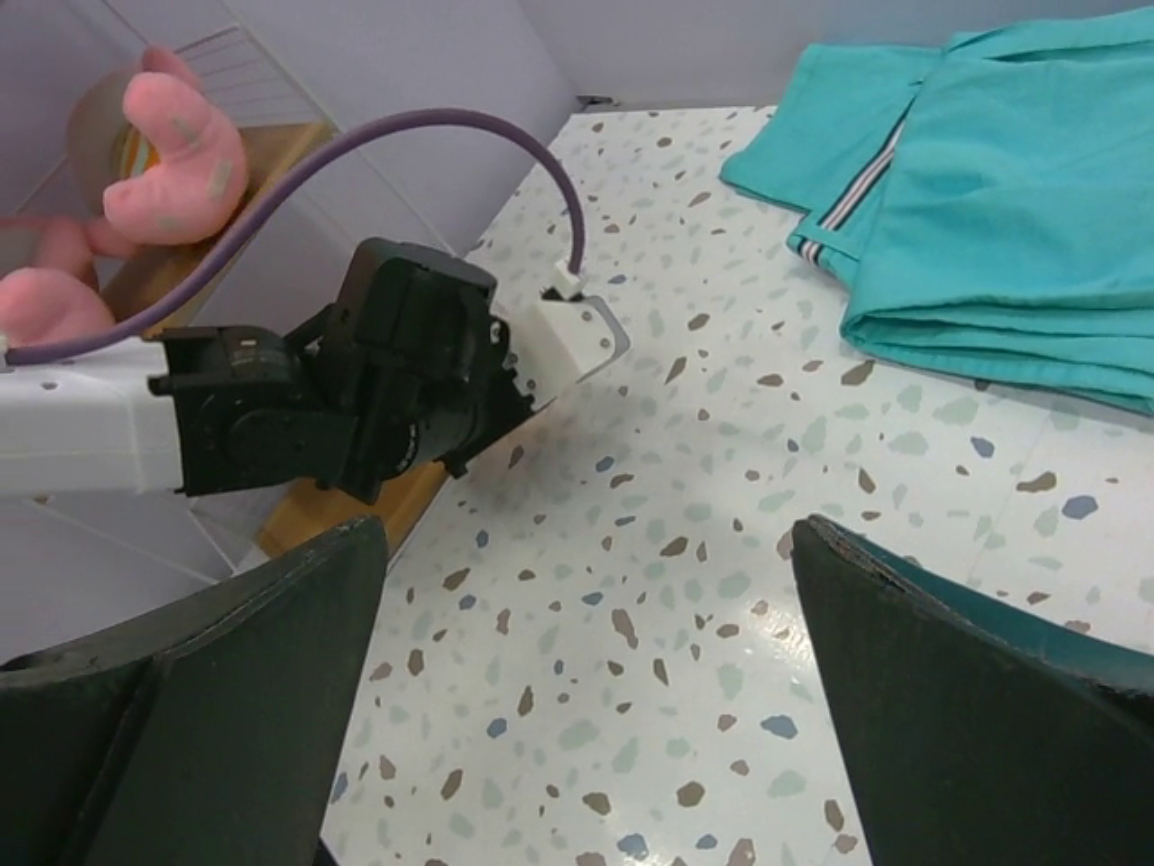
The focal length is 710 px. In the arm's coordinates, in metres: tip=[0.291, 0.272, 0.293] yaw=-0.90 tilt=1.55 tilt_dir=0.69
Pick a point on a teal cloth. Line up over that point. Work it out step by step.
Teal cloth: at (996, 257)
Where the gripper would land: (881, 792)
Gap right in the image ≈ 0.139 m
Gap up in the image ≈ 0.255 m
Image right, in the arm's axes = (cos(yaw), sin(yaw)) = (cos(-0.90), sin(-0.90)) = (0.622, -0.783)
Image up, in the arm's axes = (-sin(yaw), cos(yaw)) = (0.783, 0.622)
Move = gap right × image right + gap up × image up = 0.139 × (0.622, -0.783) + 0.255 × (0.783, 0.622) = (0.286, 0.050) m
New position = tip + move = (0.291, 0.272) + (0.286, 0.050) = (0.577, 0.322) m
Length of the move = √(0.286² + 0.050²) = 0.290 m
Lined up already (within 0.02 m)? 0.290 ≥ 0.02, so no
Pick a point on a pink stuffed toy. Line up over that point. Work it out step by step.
Pink stuffed toy: at (157, 163)
Where the gripper would land: (881, 792)
Gap right in the image ≈ -0.271 m
Gap up in the image ≈ 0.310 m
Image right, in the arm's axes = (cos(yaw), sin(yaw)) = (cos(-0.90), sin(-0.90)) = (0.622, -0.783)
Image up, in the arm's axes = (-sin(yaw), cos(yaw)) = (0.783, 0.622)
Move = gap right × image right + gap up × image up = -0.271 × (0.622, -0.783) + 0.310 × (0.783, 0.622) = (0.074, 0.405) m
New position = tip + move = (0.291, 0.272) + (0.074, 0.405) = (0.365, 0.677) m
Length of the move = √(0.074² + 0.405²) = 0.412 m
Lined up already (within 0.02 m)? 0.412 ≥ 0.02, so no
